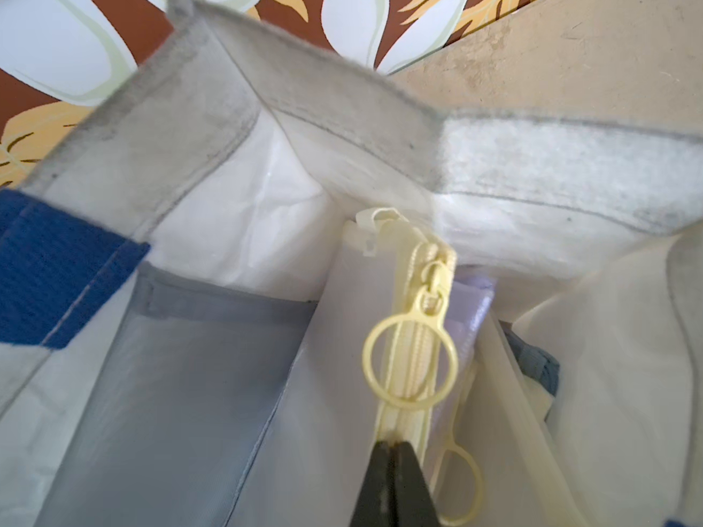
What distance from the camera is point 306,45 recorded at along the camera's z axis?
8.0cm

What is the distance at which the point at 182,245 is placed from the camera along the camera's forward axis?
0.418ft

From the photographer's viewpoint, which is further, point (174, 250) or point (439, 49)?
point (439, 49)

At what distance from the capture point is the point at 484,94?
12.93 inches

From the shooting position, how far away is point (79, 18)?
264mm

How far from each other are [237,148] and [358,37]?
285 mm

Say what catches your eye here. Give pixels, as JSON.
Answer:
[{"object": "translucent pencil pouch", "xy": [369, 366]}, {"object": "grey pouch", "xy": [191, 388]}]

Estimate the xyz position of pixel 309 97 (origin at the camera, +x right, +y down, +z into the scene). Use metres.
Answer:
(-0.010, -0.039, 0.092)

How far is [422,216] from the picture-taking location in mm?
111

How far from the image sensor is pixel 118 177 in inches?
4.14

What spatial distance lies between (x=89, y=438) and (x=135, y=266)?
6.7 centimetres

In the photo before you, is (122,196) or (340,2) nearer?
(122,196)

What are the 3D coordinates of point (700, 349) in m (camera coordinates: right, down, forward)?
(0.074, 0.017, 0.068)

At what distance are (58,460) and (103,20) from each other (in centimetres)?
26.5

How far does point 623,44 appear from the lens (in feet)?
0.992

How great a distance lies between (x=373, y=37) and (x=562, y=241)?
320 millimetres

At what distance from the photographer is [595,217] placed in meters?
0.080

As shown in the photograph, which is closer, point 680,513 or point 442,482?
point 680,513
